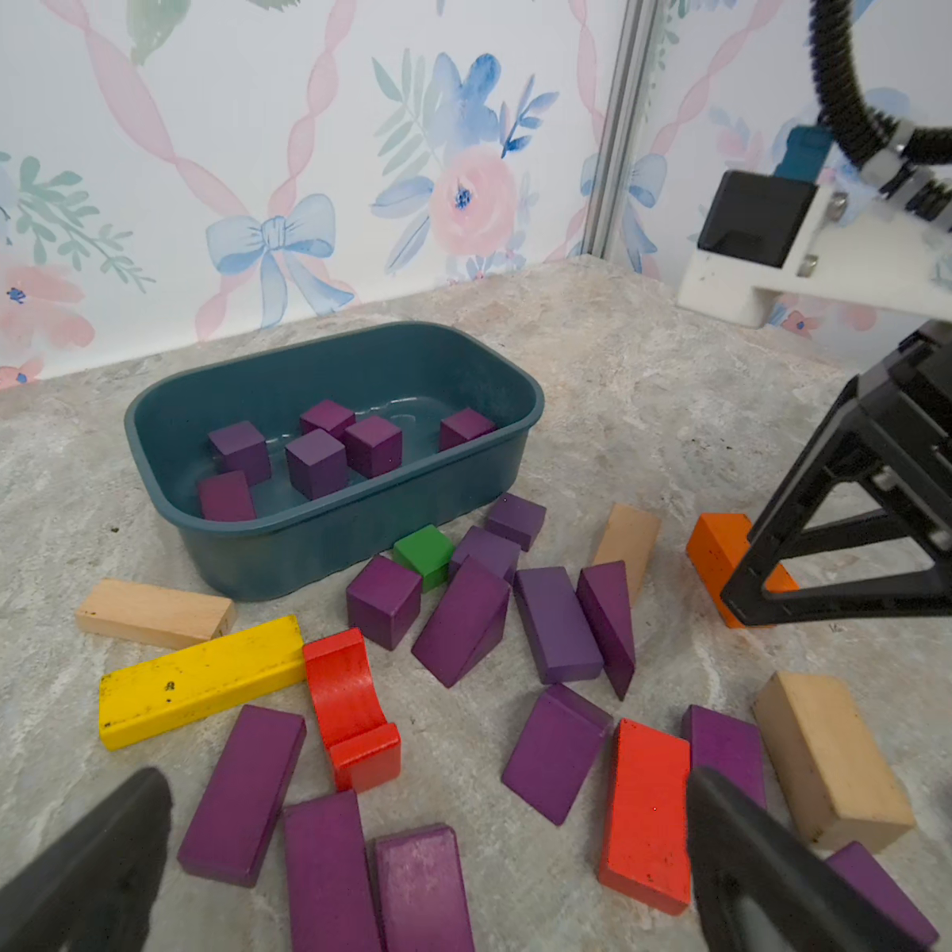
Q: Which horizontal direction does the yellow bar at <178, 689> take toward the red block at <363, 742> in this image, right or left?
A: right
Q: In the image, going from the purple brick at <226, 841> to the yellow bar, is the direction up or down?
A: up
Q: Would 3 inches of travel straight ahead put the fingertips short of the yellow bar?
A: yes
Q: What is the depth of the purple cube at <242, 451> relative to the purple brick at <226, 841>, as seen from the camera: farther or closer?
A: farther
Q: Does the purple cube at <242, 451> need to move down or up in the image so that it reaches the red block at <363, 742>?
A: down
